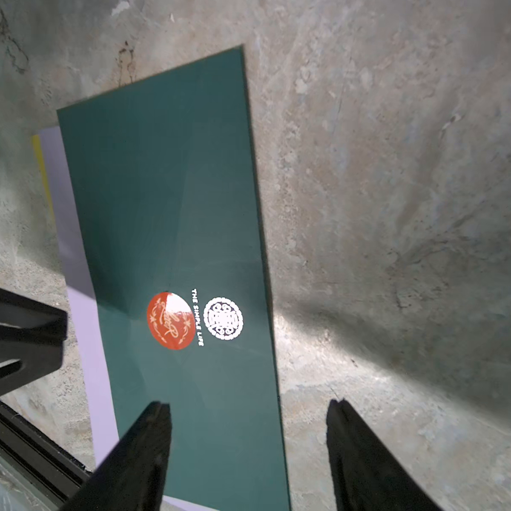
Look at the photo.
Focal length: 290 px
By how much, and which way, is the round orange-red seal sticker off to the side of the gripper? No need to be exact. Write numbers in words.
left by four centimetres
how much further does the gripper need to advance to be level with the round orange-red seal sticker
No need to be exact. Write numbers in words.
six centimetres
